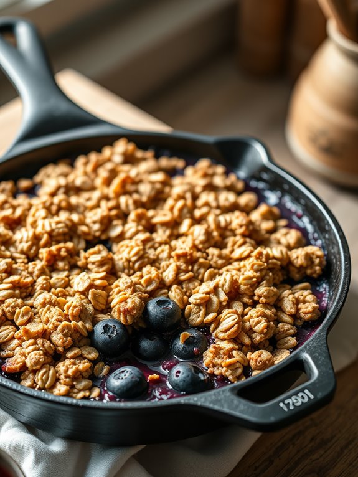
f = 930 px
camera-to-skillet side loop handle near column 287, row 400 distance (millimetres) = 326
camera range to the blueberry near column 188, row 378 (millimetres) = 350
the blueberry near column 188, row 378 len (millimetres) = 17
